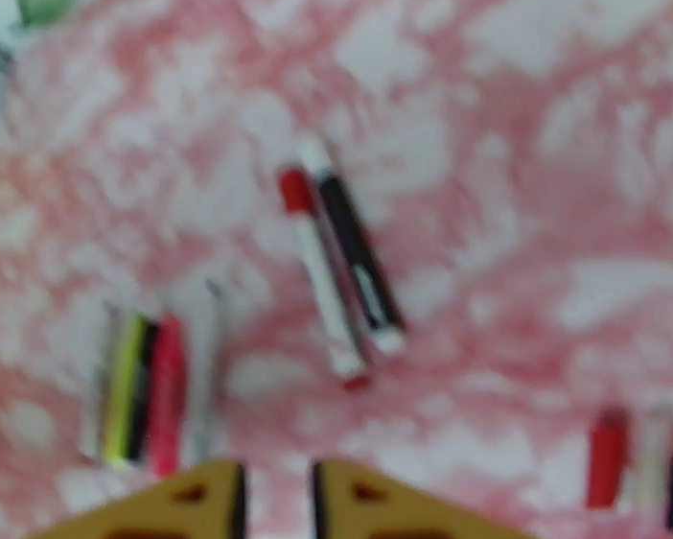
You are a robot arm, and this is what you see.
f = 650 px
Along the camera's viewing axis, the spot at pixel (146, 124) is 20.5 in out.
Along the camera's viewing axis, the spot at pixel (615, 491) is 9.5 in out.
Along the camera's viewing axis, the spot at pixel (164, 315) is 17.7 in out.
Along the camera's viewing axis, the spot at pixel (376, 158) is 14.5 in out.
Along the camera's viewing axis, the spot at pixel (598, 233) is 11.1 in out.
